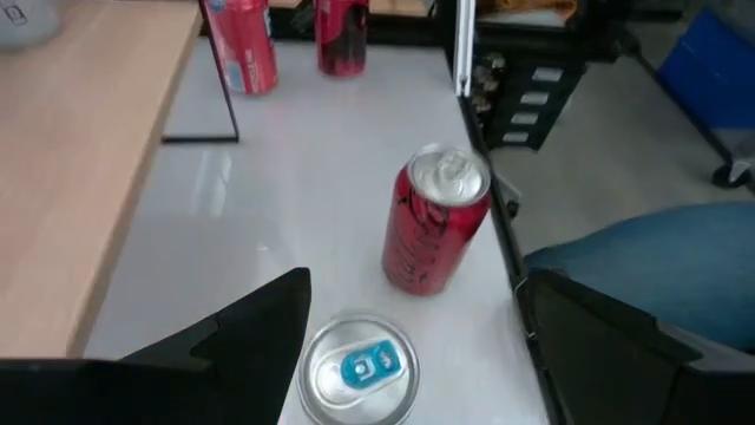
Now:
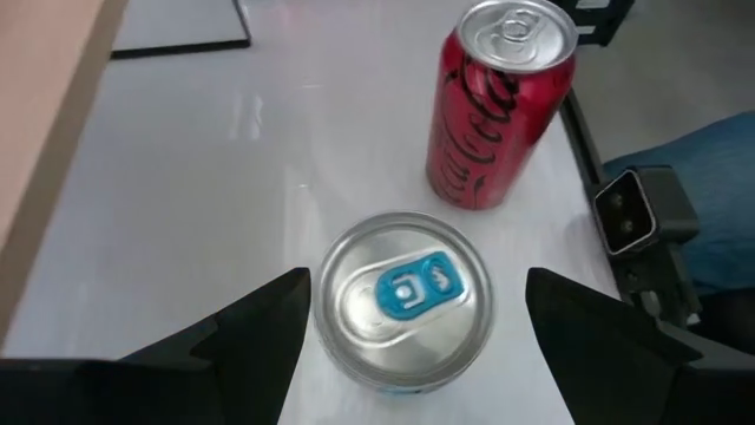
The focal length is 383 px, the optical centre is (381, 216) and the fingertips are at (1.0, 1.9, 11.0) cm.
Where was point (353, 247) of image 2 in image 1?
[326, 334]
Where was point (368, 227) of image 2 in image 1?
[337, 320]
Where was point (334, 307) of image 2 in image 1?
[311, 378]
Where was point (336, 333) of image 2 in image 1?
[311, 396]
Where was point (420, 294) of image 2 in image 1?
[371, 370]
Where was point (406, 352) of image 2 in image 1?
[359, 412]
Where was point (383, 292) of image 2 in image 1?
[346, 368]
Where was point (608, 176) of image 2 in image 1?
[526, 269]
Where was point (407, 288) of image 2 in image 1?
[362, 366]
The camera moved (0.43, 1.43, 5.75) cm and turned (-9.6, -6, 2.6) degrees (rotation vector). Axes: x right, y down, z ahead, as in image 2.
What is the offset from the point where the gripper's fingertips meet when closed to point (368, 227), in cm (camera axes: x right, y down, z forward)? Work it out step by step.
Match in image 1: (337, 320)
Lens distortion: small
With the camera's turn undone = (337, 320) rotated by (9.6, 6, -2.6) degrees = (381, 254)
Shift in y = 254 - 227 = 27 px
Pixels from centre = 254 - 216 = 38 px
Depth = (focal length * move down - pixels from centre * move ahead) / shift = (383 * 1.43 - 38 * 5.75) / 27 = (547.69 - 218.5) / 27 = 329.19 / 27 = 12.2 cm
Right of the camera = (x - centre x) * depth / focal length = (368 - 381) * 12.2 / 383 = -0.4 cm
Down from the camera = (y - centre y) * depth / focal length = (227 - 216) * 12.2 / 383 = 0.4 cm
From the fingertips = (right, down, depth) - fingertips = (-0.4, 0.4, 12.2) - (1.0, 1.9, 11.0) = (-1.4, -1.5, 1.2) cm
Would closing now pinch that exact spot? no
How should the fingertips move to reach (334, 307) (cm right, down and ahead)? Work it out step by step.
Match in image 1: (311, 378)
Lens distortion: small
With the camera's turn undone = (311, 378) rotated by (9.6, 6, -2.6) degrees = (360, 307)
Shift in x = 360 - 334 = 26 px
Pixels from centre = 360 - 381 = -21 px
Depth = (focal length * move right - pixels from centre * move ahead) / shift = (383 * 0.43 - (-21) * 5.75) / 26 = (164.69 - (-120.75)) / 26 = 285.44 / 26 = 11.0 cm
Right of the camera = (x - centre x) * depth / focal length = (334 - 381) * 11.0 / 383 = -1.3 cm
Down from the camera = (y - centre y) * depth / focal length = (307 - 216) * 11.0 / 383 = 2.6 cm
From the fingertips = (right, down, depth) - fingertips = (-1.3, 2.6, 11.0) - (1.0, 1.9, 11.0) = (-2.3, 0.7, 0.0) cm
Would closing now pinch that exact spot? maybe
